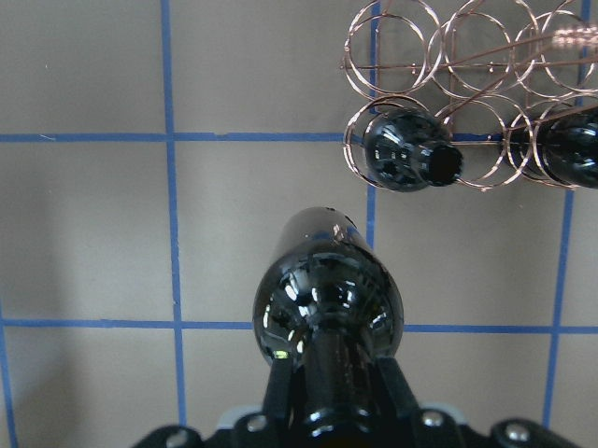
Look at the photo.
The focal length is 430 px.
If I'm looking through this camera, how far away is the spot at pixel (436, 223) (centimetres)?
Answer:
53.4
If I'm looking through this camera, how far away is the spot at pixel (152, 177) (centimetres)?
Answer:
53.6
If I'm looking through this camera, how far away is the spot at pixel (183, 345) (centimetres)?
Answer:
57.1
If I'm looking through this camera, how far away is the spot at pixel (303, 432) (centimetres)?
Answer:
12.0
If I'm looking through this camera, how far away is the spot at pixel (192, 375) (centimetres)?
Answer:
57.8
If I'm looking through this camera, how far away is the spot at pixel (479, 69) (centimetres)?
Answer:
50.2
